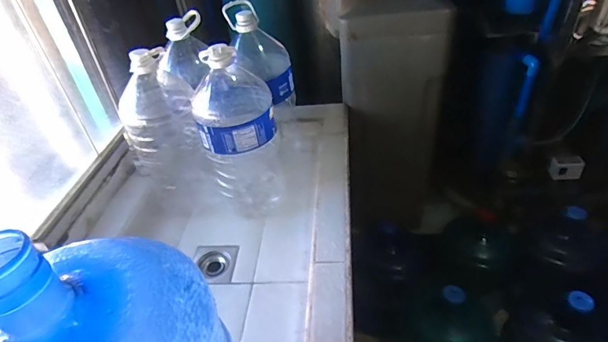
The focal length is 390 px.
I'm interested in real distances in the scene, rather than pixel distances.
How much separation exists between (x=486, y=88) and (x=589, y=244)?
0.618 meters

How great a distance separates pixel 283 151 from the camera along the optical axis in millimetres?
1128

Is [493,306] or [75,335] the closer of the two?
[75,335]

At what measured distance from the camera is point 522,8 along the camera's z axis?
3.727 feet

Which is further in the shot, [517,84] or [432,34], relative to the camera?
[517,84]

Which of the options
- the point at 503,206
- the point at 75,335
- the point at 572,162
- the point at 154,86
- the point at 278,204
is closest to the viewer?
the point at 75,335

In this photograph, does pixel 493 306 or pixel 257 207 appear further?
pixel 493 306

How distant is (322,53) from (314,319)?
1.079 metres

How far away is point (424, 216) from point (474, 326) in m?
0.502

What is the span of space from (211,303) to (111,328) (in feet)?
0.304

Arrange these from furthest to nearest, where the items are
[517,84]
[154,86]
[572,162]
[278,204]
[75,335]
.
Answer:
[572,162] → [517,84] → [278,204] → [154,86] → [75,335]

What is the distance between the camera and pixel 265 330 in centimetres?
70.6

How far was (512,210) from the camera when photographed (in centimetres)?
143.6

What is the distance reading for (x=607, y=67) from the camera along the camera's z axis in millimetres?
1124

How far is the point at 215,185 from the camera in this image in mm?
1003

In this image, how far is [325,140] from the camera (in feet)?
3.570

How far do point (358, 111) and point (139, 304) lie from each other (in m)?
0.991

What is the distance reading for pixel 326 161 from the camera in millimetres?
1006

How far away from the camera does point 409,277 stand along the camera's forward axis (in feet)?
4.119

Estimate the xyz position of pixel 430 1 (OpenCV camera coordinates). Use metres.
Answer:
(0.331, -0.445, 1.017)

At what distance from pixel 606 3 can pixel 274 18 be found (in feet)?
3.221

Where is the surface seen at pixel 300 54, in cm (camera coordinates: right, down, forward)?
(-1.2, -44.9, 150.1)

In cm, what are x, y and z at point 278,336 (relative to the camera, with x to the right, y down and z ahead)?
(-4.7, 29.7, 69.8)
